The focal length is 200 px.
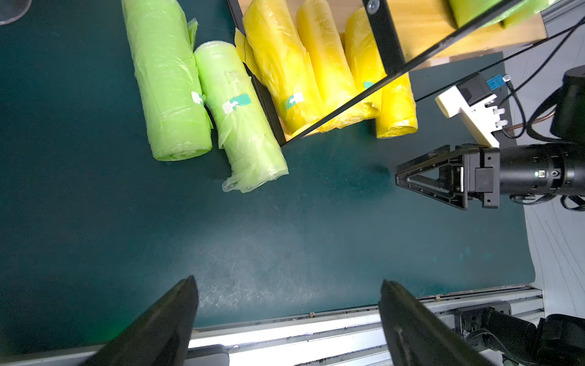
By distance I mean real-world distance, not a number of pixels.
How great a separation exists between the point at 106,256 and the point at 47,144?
0.334ft

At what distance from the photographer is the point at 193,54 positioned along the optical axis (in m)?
0.200

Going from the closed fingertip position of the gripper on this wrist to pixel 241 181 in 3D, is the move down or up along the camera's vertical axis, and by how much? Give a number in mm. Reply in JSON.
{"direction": "up", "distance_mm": 45}

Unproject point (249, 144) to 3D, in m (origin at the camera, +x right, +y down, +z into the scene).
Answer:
(-0.038, -0.029, 0.198)

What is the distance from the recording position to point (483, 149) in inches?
9.34

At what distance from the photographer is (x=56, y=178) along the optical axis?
0.173 meters

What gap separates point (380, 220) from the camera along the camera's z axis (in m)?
0.326

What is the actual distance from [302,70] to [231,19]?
0.418 feet

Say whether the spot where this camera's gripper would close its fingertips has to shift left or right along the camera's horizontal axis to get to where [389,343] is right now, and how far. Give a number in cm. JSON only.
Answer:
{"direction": "right", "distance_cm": 4.1}

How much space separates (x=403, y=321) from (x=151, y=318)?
8.6cm

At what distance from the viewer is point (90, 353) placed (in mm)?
169

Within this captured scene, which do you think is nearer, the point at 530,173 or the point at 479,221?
the point at 530,173

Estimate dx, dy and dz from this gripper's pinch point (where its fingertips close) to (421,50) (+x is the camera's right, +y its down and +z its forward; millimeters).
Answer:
(76, -119, 23)

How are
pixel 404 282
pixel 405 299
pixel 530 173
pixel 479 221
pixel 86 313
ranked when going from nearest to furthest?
pixel 405 299 < pixel 86 313 < pixel 530 173 < pixel 404 282 < pixel 479 221

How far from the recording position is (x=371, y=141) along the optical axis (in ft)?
1.112

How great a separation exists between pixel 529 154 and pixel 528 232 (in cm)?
49.6

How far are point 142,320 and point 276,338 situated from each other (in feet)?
0.708

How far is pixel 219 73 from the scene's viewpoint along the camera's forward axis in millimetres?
198

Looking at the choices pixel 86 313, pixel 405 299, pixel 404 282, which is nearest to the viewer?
pixel 405 299

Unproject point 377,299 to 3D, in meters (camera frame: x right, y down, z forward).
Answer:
(0.131, 0.170, 0.303)

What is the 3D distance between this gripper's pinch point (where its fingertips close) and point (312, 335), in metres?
0.212

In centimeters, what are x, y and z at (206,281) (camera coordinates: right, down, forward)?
(-8.6, 10.2, 21.1)

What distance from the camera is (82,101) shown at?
187 mm

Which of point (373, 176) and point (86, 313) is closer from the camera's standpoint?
point (86, 313)

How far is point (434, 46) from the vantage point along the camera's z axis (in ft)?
0.330

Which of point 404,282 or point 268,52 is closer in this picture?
point 268,52

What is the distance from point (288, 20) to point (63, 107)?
0.222 meters
